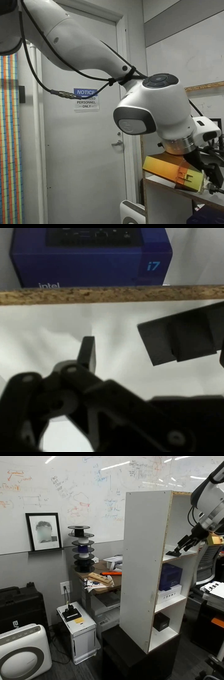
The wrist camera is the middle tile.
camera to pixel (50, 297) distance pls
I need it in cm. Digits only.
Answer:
14.2
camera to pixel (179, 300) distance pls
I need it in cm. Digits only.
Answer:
14.7
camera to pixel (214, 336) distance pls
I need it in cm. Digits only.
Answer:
17.0
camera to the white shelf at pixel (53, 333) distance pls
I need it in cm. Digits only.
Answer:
16.5
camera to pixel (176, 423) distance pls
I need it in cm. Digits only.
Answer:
7.1
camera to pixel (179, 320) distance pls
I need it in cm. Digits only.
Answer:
15.8
